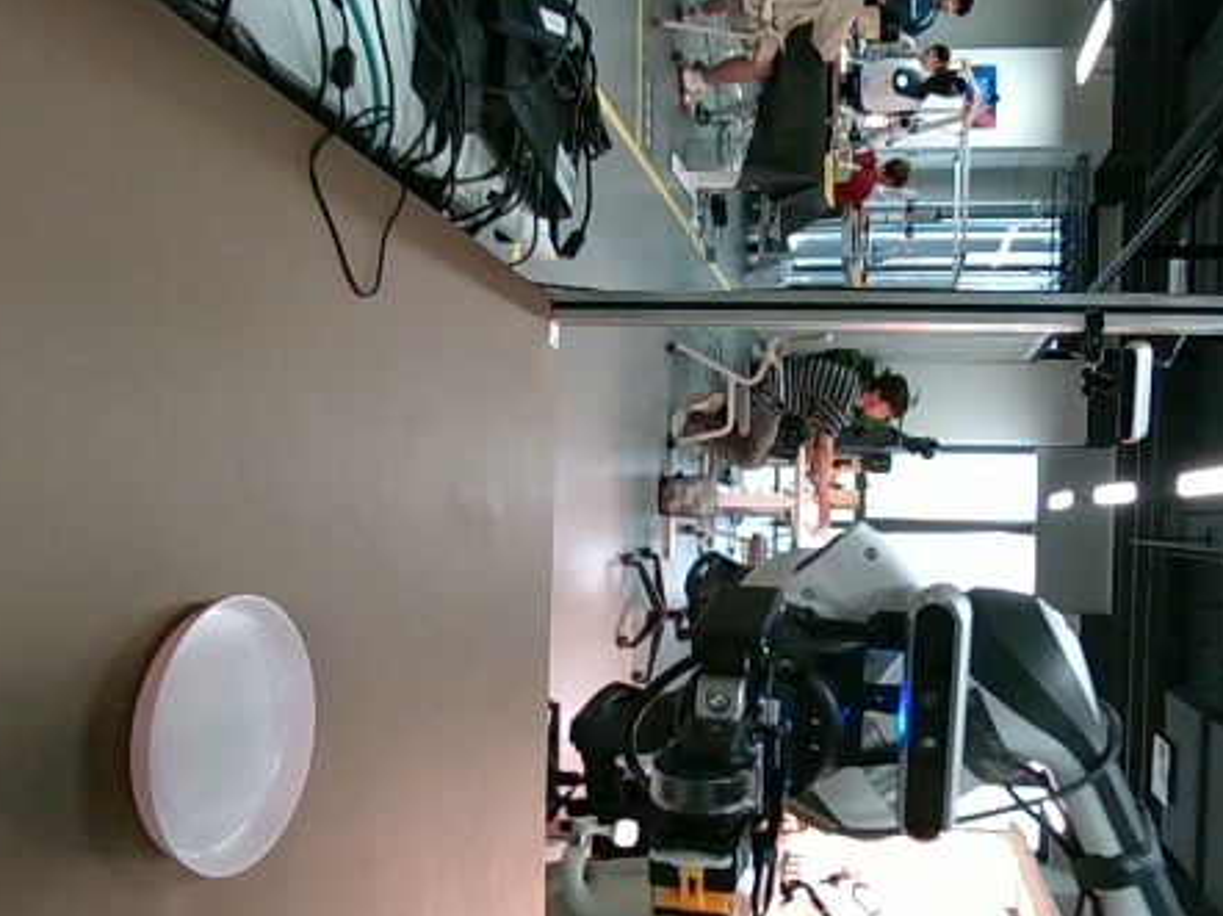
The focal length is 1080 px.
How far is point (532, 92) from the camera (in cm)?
115.5
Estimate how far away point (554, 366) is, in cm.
147.4
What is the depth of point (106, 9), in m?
0.611
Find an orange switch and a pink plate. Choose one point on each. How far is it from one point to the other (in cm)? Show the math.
Orange switch: pixel (701, 892), depth ≈ 49.3 cm
Pink plate: pixel (222, 731), depth ≈ 72.5 cm
Gap in the image plane ≈ 34.1 cm
Depth gap = 72.5 − 49.3 = 23.2 cm
Distance = √(gap in the image plane² + depth gap²) = √(34.1² + 23.2²) = 41.2 cm
